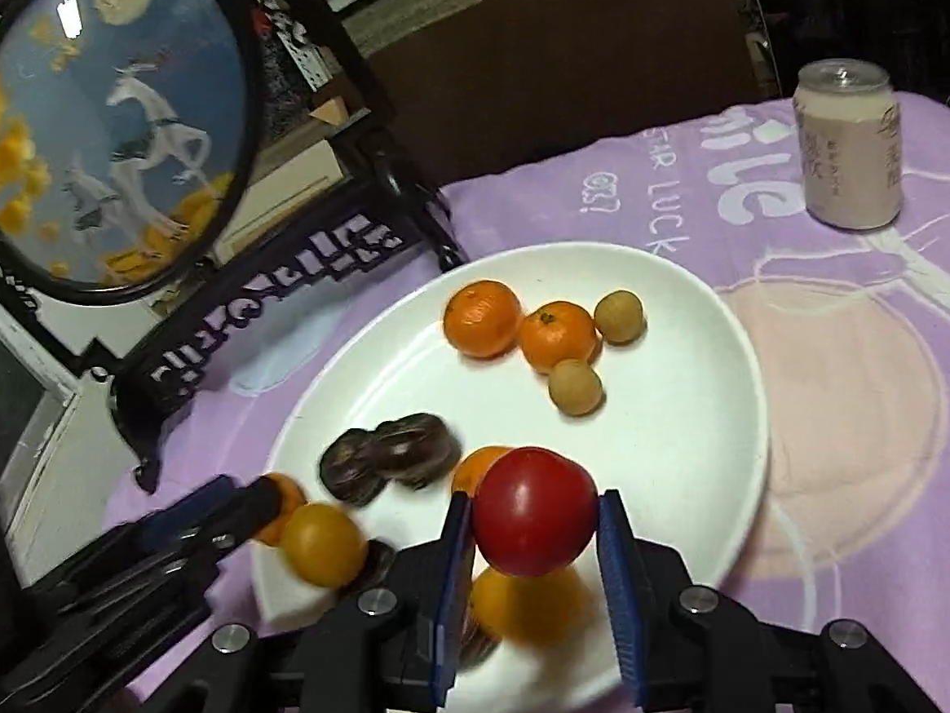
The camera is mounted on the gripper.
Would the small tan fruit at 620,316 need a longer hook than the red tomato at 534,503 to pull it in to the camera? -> yes
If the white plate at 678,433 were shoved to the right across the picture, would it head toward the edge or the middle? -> the edge
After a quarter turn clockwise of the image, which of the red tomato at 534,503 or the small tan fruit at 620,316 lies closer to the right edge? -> the small tan fruit
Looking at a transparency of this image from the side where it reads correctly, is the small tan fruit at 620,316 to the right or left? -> right
